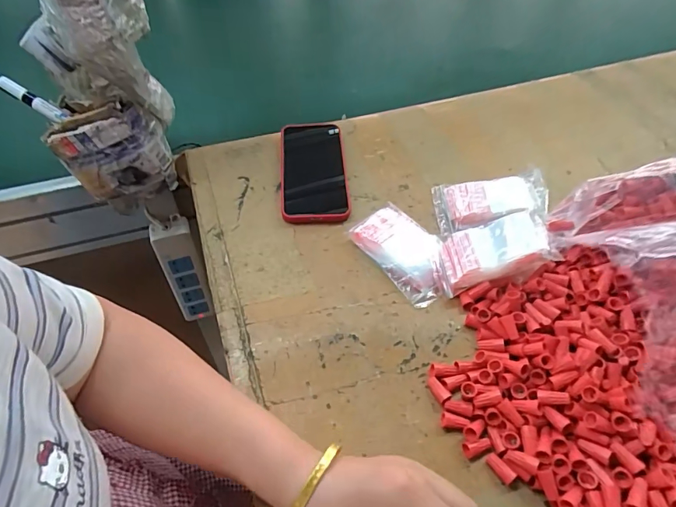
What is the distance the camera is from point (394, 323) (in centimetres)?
42.3

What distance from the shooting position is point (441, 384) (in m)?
0.39

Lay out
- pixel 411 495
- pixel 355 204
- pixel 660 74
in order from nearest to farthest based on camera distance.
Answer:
pixel 411 495
pixel 355 204
pixel 660 74

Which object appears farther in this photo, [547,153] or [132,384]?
[547,153]

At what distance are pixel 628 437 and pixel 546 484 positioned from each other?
73 mm

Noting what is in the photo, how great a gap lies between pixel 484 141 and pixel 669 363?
32.6 cm

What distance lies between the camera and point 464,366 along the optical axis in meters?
0.39

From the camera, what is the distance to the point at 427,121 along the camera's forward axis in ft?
2.03

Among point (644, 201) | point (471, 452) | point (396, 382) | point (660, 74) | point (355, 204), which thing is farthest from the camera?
point (660, 74)

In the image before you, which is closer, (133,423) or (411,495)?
(411,495)

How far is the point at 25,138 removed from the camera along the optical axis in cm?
131.5

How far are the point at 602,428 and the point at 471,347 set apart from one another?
0.366 feet

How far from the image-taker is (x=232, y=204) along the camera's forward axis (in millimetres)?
518

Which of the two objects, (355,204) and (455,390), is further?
(355,204)

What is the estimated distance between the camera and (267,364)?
1.286 feet

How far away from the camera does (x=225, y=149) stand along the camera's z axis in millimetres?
585

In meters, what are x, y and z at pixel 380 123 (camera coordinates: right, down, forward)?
(0.059, -0.183, 0.615)

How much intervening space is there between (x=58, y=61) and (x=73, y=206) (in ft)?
0.62

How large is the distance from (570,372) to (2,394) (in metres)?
0.39

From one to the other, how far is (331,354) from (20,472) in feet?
0.82

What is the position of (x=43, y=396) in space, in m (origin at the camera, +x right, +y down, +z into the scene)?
(-0.166, 0.081, 0.232)

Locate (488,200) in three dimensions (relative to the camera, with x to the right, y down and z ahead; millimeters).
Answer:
(167, -60, 498)

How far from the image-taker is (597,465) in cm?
33.6
